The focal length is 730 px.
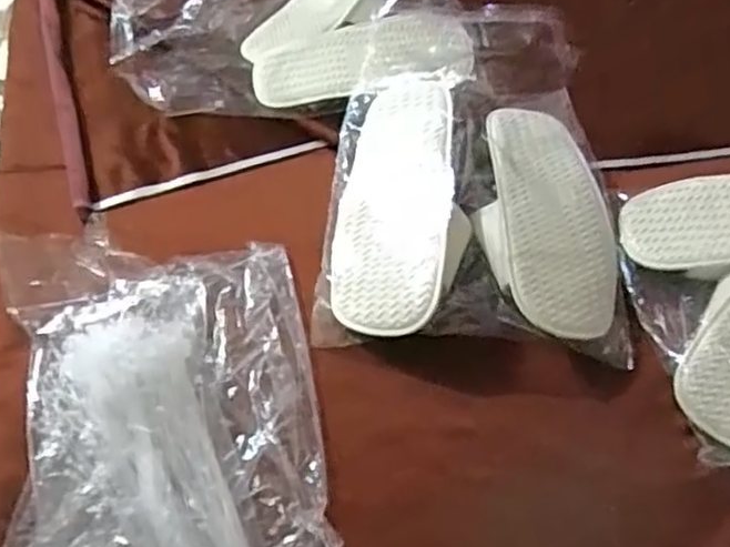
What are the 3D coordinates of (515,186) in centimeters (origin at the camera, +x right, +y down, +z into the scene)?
(13.9, -8.0, 67.2)

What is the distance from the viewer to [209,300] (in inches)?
25.20

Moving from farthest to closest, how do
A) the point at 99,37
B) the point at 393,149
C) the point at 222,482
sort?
the point at 99,37 → the point at 393,149 → the point at 222,482

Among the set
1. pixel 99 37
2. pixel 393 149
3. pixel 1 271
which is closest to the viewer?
pixel 1 271

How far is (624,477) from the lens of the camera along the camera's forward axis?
583 mm

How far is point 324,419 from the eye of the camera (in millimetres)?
596

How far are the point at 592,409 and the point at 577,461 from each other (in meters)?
0.047

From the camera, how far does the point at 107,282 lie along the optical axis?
2.049 feet

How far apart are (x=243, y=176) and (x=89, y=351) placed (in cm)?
24.6

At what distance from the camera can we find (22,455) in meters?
0.557

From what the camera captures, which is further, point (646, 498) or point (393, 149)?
point (393, 149)

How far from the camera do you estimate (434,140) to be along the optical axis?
0.666 meters

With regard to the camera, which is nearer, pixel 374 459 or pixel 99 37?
pixel 374 459

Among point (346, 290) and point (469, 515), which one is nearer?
point (469, 515)

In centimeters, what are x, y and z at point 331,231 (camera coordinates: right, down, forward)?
(-3.1, -3.9, 66.7)

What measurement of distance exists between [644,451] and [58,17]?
78.9cm

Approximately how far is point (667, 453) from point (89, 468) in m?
0.456

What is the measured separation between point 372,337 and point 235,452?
0.144 m

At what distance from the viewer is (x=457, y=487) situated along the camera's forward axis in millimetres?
578

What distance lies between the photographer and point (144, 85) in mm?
711

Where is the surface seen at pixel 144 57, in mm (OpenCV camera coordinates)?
(-226, -222, 744)

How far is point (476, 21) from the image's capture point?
73.1 centimetres

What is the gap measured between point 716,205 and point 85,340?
22.35 inches
